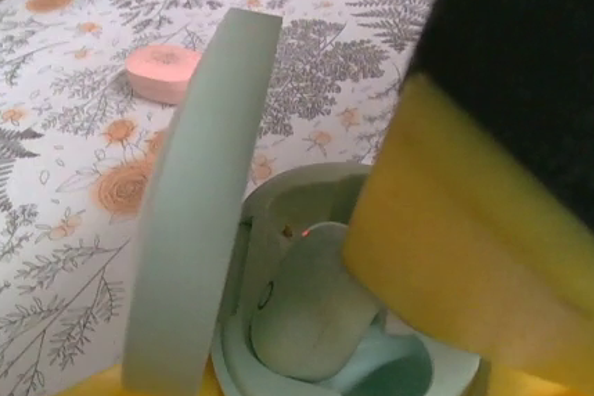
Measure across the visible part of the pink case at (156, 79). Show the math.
Real size: about 3.9 cm
Opposite edges: (151, 98), (166, 46)
Apparent size = sqrt((166 - 151)^2 + (98 - 46)^2) = 54 px
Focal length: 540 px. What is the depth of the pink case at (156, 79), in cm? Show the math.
Depth = focal length * real size / apparent size = 540 * 3.9 / 54 = 39.0 cm
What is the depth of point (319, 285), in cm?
7.0
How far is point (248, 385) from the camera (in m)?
0.066
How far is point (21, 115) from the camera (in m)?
0.373
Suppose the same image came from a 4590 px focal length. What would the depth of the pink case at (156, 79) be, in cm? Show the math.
Depth = focal length * real size / apparent size = 4590 * 3.9 / 54 = 331.5 cm
